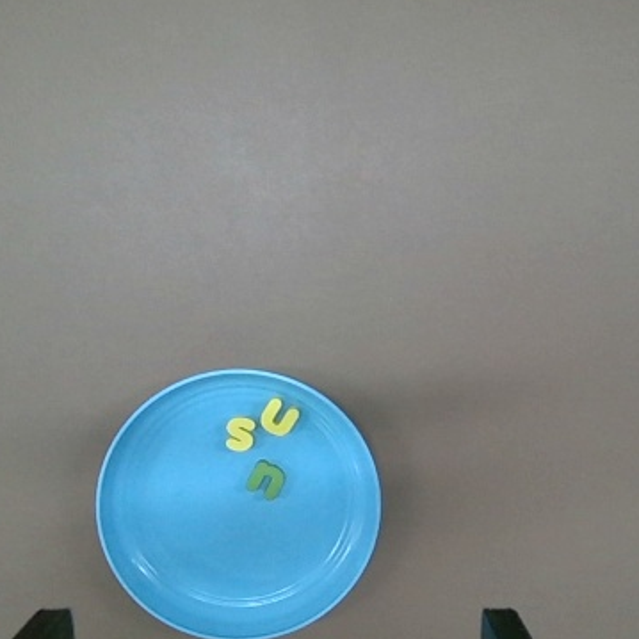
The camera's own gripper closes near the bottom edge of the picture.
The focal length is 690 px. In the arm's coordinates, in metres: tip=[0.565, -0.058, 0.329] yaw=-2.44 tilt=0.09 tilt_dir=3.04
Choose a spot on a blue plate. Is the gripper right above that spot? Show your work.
Blue plate: pixel (241, 541)
Spot straight below the gripper: (280, 384)
Offset right in the image ≈ -0.031 m
Offset up in the image ≈ -0.119 m
Image right, in the arm's axes = (cos(yaw), sin(yaw)) = (cos(-2.44), sin(-2.44)) = (-0.764, -0.645)
Image up, in the arm's axes = (-sin(yaw), cos(yaw)) = (0.645, -0.764)
Move = offset right * image right + offset up * image up = -0.031 * (-0.764, -0.645) + (-0.119) * (0.645, -0.764) = (-0.053, 0.111) m
Goal = tip + move = (0.565, -0.058) + (-0.053, 0.111) = (0.512, 0.053) m
Distance to move = sqrt((-0.053)^2 + 0.111^2) = 0.123 m
Lined up (within 0.02 m)? 0.123 >= 0.02, so no
